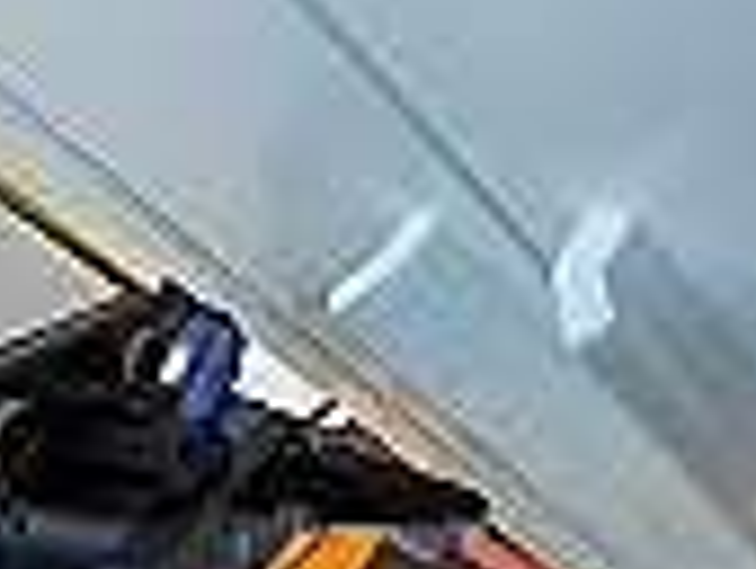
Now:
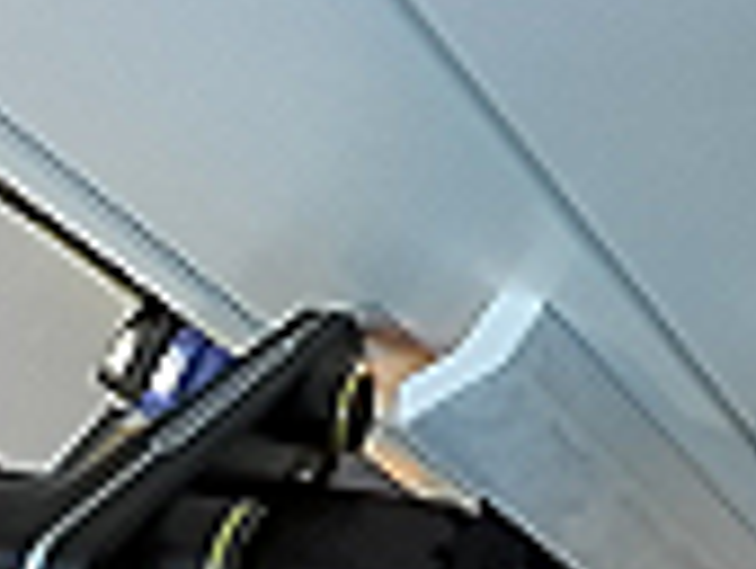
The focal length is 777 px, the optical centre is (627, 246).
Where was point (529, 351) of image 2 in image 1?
[423, 257]
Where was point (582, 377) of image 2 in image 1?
[469, 276]
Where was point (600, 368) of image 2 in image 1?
[482, 270]
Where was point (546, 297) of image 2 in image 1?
[438, 218]
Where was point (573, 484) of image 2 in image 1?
[468, 357]
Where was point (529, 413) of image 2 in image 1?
[431, 300]
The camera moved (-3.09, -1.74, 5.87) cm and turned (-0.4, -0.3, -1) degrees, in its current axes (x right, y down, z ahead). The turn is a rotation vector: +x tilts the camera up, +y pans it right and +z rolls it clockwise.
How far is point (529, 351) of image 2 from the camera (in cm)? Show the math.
In image 1: (423, 257)
Lens distortion: small
Corrected for the turn = (423, 257) rotated by (0.4, 0.3, 1) degrees = (427, 248)
Parallax in y = 248 - 351 = -103 px
Pixels from centre = 248 - 246 = 2 px
Depth = (focal length * move down - pixels from centre * move ahead) / parallax = (777 * (-1.74) - 2 * 5.87) / (-103) = (-1351.98 - 11.74) / (-103) = -1363.72 / (-103) = 13.2 cm
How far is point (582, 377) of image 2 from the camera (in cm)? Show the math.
In image 1: (469, 276)
Lens distortion: small
Corrected for the turn = (469, 276) rotated by (0.4, 0.3, 1) degrees = (473, 268)
Parallax in x = 473 - 582 = -109 px
Pixels from centre = 473 - 627 = -154 px
Depth = (focal length * move right - pixels from centre * move ahead) / parallax = (777 * (-3.09) - (-154) * 5.87) / (-109) = (-2400.93 - (-903.98)) / (-109) = -1496.95 / (-109) = 13.7 cm
